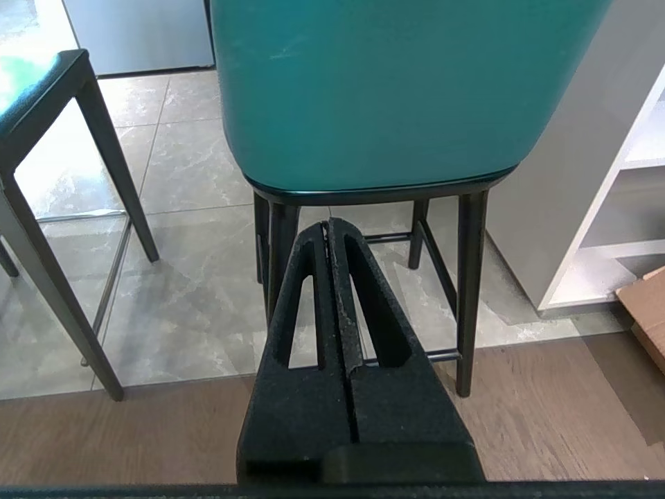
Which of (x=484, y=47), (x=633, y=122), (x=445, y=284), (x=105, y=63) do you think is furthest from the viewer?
(x=105, y=63)

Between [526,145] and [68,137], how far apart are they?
1.702 metres

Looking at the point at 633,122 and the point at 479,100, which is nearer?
the point at 479,100

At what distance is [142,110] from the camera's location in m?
1.796

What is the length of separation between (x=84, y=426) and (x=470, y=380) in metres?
0.767

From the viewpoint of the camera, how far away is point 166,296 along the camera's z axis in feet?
3.560

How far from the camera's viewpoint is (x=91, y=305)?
105.8 cm

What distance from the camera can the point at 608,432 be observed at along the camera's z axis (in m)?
0.877

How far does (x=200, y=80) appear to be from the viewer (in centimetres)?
200.8

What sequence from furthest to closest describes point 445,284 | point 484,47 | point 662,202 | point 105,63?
point 105,63
point 662,202
point 445,284
point 484,47

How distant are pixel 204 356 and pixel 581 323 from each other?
0.853 metres

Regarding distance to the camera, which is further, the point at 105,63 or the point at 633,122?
the point at 105,63

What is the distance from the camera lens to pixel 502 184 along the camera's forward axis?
3.426 feet

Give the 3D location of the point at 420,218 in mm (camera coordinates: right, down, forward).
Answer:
(194, -69, 1022)

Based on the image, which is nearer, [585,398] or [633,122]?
[633,122]

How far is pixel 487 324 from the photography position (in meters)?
1.052

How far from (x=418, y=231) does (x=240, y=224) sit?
52.3cm

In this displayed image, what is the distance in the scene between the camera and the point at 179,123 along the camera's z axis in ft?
5.642

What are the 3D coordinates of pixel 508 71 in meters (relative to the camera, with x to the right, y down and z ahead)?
(0.158, -0.161, 0.419)

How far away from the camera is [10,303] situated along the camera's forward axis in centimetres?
105.0

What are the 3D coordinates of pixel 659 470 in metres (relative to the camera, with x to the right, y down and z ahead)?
(0.573, 0.390, 0.836)

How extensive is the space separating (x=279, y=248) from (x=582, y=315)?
0.805 meters

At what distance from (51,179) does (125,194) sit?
25.64 inches
